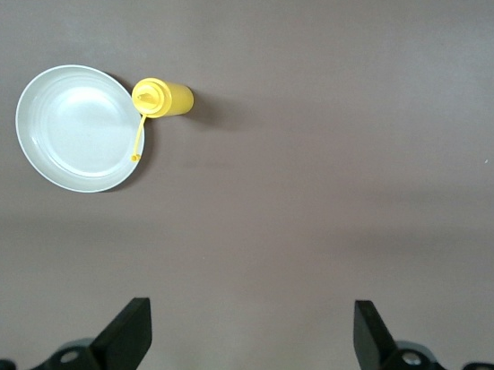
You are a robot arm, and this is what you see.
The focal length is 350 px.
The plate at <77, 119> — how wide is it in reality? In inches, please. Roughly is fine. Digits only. 7
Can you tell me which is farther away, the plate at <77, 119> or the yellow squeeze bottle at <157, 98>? plate
